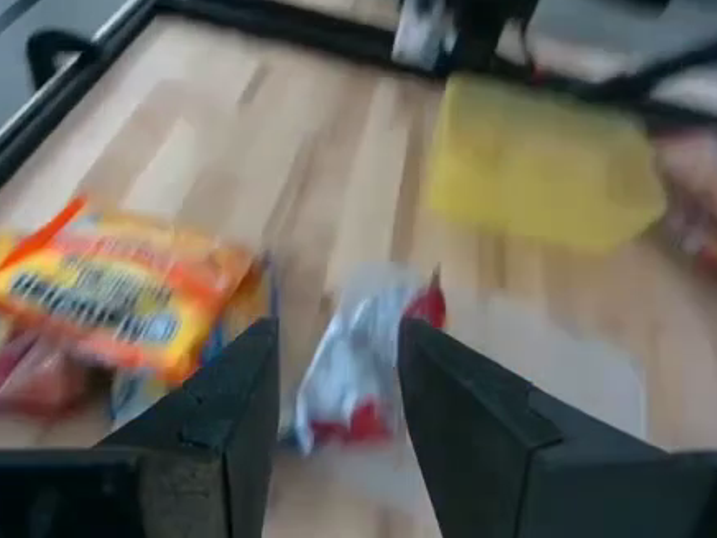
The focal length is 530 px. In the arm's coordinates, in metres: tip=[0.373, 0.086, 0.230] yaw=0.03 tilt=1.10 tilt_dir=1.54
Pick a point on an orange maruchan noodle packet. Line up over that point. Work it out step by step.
Orange maruchan noodle packet: pixel (120, 283)
Spot straight below the gripper: below the picture
Offset right in the picture ~ -0.089 m
Offset up in the picture ~ 0.129 m
Picture right, in the arm's axes = (cos(yaw), sin(yaw)) = (cos(0.03), sin(0.03)) = (1.000, 0.030)
Picture up, in the arm's axes = (-sin(yaw), cos(yaw)) = (-0.030, 1.000)
Move = offset right * picture right + offset up * picture up = -0.089 * (1.000, 0.030) + 0.129 * (-0.030, 1.000) = (-0.093, 0.126) m
Target = tip + move = (0.373, 0.086) + (-0.093, 0.126) = (0.280, 0.212) m
Distance to move = sqrt((-0.093)**2 + 0.126**2) = 0.157 m
Lined up before the move (within 0.02 m)? 0.157 >= 0.02, so no
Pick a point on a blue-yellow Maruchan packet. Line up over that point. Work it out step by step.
Blue-yellow Maruchan packet: pixel (140, 389)
Spot straight below the gripper: below the picture
Offset right in the picture ~ -0.074 m
Offset up in the picture ~ 0.087 m
Picture right, in the arm's axes = (cos(yaw), sin(yaw)) = (cos(0.03), sin(0.03)) = (1.000, 0.030)
Picture up, in the arm's axes = (-sin(yaw), cos(yaw)) = (-0.030, 1.000)
Move = offset right * picture right + offset up * picture up = -0.074 * (1.000, 0.030) + 0.087 * (-0.030, 1.000) = (-0.077, 0.085) m
Target = tip + move = (0.373, 0.086) + (-0.077, 0.085) = (0.296, 0.171) m
Distance to move = sqrt((-0.077)**2 + 0.085**2) = 0.115 m
Lined up before the move (within 0.02 m)? 0.115 >= 0.02, so no
